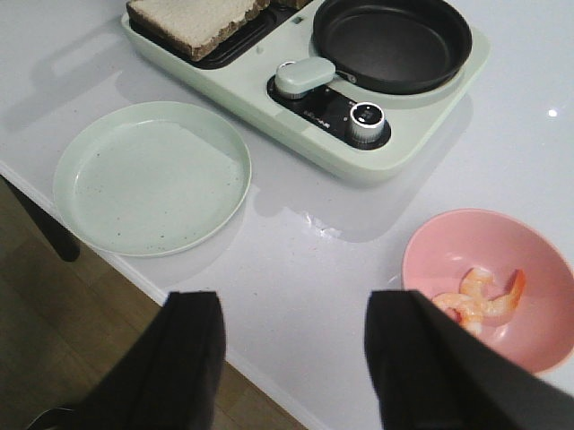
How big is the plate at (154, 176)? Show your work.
Real size ≈ 18.5 cm
Opposite edges: (54, 178), (249, 178)
Apparent size = 249 - 54 = 195 px
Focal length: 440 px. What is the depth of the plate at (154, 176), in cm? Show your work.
Distance = focal length × real size / apparent size = 440 × 18.5 / 195 = 41.7 cm
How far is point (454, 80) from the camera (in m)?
0.453
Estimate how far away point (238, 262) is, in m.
0.400
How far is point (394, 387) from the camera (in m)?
0.084
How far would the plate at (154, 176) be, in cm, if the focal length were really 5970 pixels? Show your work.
Distance = focal length × real size / apparent size = 5970 × 18.5 / 195 = 566.4 cm
